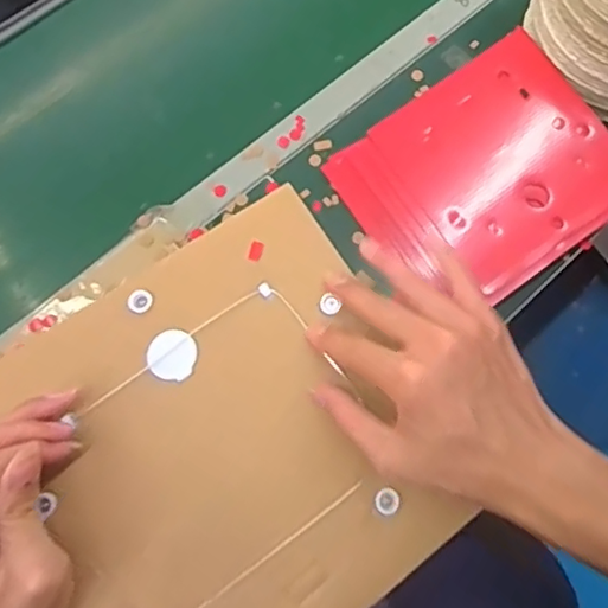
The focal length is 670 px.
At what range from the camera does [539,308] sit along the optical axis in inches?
57.48

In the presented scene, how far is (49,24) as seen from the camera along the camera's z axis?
819 millimetres

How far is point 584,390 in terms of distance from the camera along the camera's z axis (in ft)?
4.668

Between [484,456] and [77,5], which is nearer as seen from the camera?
[484,456]

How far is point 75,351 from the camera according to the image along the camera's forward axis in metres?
0.424

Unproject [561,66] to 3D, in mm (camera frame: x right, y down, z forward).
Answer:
(289, -262, 684)

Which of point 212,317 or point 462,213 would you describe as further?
point 462,213

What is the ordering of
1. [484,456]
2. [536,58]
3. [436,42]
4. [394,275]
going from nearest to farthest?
[484,456], [394,275], [536,58], [436,42]

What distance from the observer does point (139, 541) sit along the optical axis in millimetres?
403

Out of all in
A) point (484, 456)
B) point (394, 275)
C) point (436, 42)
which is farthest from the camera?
point (436, 42)

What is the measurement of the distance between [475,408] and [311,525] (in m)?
0.116

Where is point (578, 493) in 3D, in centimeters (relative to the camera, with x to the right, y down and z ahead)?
(13.3, 8.7, 33.5)

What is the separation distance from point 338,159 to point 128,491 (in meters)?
0.451

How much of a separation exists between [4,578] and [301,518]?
5.40 inches

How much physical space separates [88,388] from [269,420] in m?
0.101

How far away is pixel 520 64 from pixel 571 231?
0.196 meters

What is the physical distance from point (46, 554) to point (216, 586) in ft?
0.283

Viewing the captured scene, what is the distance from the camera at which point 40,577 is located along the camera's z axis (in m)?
0.355

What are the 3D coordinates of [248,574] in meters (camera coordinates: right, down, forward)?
(-0.023, 0.131, 0.396)

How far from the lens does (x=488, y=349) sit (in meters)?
0.347

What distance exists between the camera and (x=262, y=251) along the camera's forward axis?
0.423 m

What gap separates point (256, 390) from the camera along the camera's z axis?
0.412 meters

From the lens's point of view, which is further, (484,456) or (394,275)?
(394,275)
